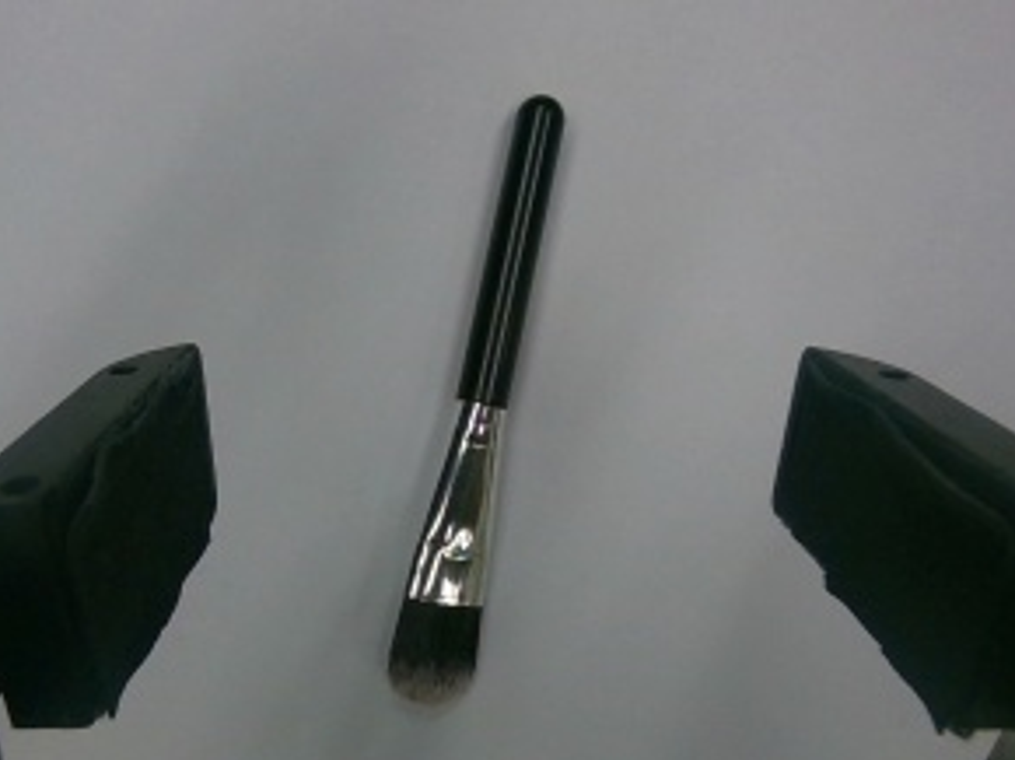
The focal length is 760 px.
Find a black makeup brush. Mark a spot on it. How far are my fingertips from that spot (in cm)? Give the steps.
Where the fingertips would meet: pixel (512, 434), depth ≈ 11.2 cm
Black makeup brush: pixel (484, 404), depth ≈ 17.4 cm
Forward = object depth - fingertip depth = 17.4 - 11.2 = 6.2 cm
Right of the fingertips ≈ -0.1 cm
Down from the fingertips ≈ -0.6 cm
Total distance = sqrt(forward^2 + right^2 + down^2) = sqrt(6.2^2 + (-0.1)^2 + (-0.6)^2) = 6.2 cm
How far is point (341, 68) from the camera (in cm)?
18.6
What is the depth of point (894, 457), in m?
0.082
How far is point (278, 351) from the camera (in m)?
0.181
